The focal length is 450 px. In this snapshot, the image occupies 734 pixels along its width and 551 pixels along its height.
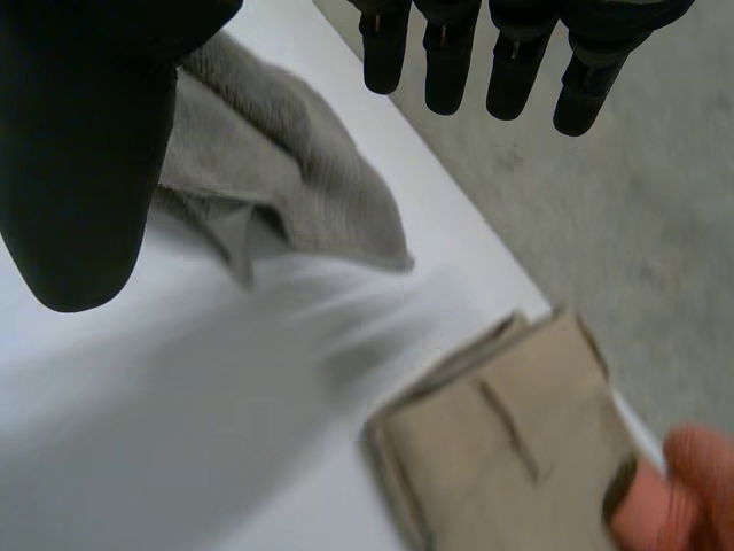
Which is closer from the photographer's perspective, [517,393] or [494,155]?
[517,393]

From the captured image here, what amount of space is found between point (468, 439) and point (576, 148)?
1.401 ft

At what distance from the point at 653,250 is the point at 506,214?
16.6 centimetres

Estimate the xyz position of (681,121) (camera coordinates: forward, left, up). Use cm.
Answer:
(44.9, -32.0, 15.1)

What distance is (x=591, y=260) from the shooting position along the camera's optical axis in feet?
1.721

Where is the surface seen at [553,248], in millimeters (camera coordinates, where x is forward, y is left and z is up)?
(546, -231, 28)

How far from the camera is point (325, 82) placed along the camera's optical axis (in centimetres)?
51.2

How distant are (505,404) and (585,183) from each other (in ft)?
1.266

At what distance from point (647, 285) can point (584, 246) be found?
0.078 meters

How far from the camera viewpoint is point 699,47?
1.415ft

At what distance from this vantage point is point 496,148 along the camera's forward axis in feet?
1.851

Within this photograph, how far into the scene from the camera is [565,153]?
51.9 cm

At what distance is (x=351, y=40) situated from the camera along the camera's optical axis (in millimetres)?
652

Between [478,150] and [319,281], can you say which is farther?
[478,150]

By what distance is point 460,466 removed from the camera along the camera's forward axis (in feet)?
0.627

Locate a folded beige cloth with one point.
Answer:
[515, 447]

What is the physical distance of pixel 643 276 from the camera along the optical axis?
49.7cm

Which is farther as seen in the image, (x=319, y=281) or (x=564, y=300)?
(x=564, y=300)
